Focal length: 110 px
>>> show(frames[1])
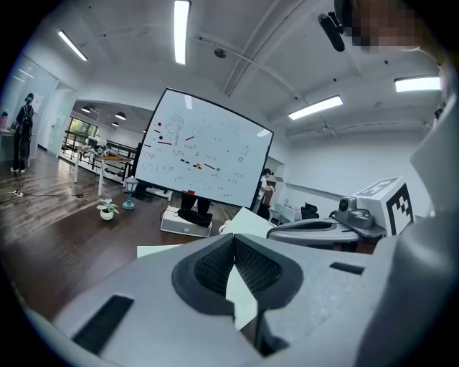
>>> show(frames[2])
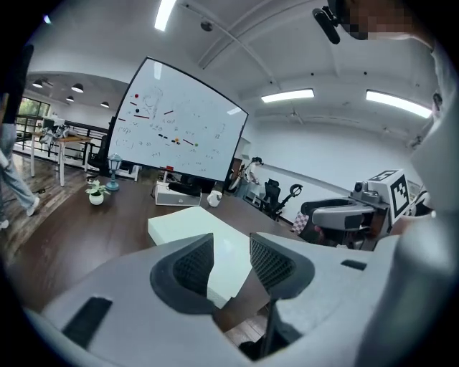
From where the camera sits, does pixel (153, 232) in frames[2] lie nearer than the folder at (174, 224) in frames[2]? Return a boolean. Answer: true
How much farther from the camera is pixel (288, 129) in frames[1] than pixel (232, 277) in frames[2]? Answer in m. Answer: 3.25
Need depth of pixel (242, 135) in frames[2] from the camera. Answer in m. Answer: 3.71
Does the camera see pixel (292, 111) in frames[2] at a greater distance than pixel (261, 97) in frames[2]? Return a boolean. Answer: true
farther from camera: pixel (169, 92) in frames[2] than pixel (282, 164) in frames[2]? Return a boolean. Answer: false
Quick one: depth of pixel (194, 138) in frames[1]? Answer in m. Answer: 0.89
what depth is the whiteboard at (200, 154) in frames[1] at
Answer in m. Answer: 0.93
